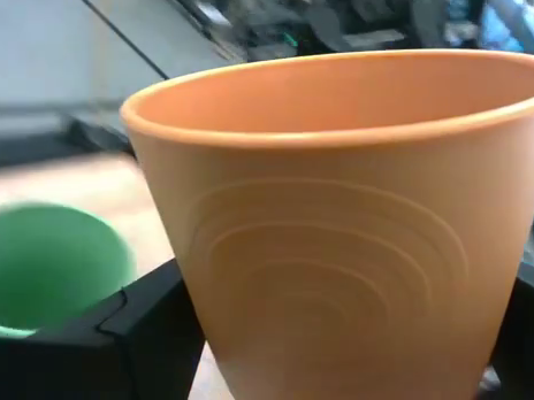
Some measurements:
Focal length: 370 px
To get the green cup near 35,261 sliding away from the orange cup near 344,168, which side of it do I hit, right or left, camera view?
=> Right.
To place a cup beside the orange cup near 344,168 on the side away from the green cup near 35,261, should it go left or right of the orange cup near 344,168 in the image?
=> Right.
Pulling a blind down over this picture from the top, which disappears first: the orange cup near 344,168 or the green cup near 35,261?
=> The orange cup.
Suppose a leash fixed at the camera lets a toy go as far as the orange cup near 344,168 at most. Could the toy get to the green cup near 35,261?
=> No.
